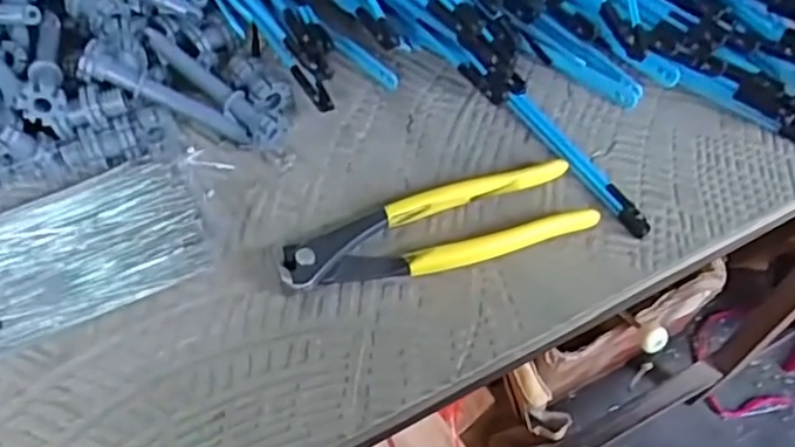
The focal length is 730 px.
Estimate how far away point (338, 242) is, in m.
0.373
